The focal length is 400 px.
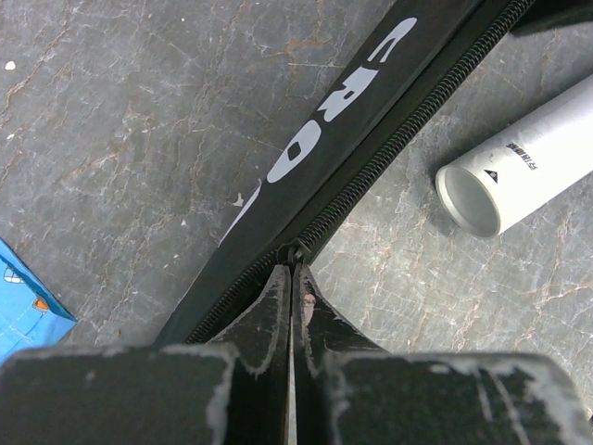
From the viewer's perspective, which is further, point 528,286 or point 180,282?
point 528,286

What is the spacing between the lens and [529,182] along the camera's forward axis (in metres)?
0.28

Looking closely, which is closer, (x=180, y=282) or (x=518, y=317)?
(x=180, y=282)

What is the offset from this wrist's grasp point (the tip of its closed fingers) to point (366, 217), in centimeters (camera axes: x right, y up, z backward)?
(5.9, 2.3, -18.2)

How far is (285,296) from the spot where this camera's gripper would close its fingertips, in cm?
4.0

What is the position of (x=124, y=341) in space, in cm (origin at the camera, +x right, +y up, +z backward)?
(-13.0, -9.0, -30.3)

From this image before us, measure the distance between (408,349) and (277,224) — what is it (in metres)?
0.23

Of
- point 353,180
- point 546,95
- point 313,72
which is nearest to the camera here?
point 353,180

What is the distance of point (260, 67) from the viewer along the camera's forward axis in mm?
330

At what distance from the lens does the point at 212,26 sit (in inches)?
12.89

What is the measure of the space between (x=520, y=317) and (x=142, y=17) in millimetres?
402

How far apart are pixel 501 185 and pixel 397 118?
17.2 centimetres

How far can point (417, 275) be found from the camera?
1.093 ft

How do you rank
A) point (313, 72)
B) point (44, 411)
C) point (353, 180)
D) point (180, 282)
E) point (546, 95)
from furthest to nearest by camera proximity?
point (546, 95) > point (313, 72) > point (180, 282) > point (353, 180) > point (44, 411)

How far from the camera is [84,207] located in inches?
12.04

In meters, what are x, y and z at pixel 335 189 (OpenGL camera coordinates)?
(0.014, 0.012, -0.142)

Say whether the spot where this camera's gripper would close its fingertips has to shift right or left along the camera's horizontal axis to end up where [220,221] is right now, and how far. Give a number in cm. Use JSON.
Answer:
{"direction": "left", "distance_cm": 5.9}

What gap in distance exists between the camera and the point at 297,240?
0.462ft

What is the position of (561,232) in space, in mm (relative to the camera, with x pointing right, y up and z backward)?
(235, -9, -351)

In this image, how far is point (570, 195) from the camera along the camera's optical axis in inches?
13.97

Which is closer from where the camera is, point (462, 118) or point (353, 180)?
point (353, 180)

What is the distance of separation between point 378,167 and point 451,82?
0.129 ft

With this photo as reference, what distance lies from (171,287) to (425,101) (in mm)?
239

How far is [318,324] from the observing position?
89 mm

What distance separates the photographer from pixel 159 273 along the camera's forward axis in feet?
1.01

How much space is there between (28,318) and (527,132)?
1.269 ft

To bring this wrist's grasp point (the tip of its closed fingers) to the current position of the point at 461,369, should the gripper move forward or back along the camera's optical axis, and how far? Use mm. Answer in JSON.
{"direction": "back", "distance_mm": 117}
